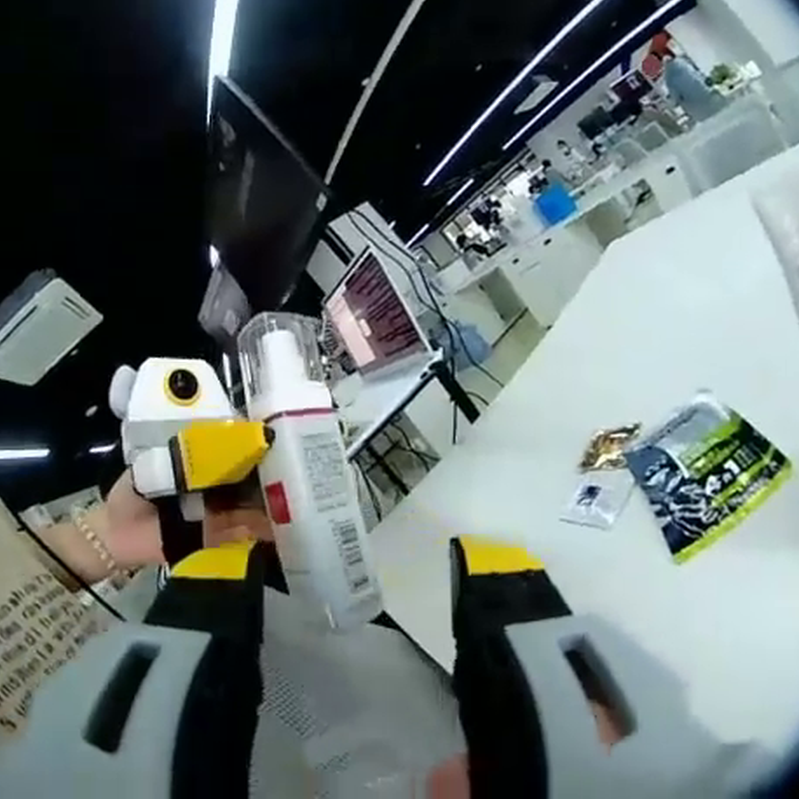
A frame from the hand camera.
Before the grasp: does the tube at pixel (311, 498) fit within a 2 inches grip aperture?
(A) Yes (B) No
(A) Yes
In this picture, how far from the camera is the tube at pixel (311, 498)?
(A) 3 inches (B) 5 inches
(B) 5 inches
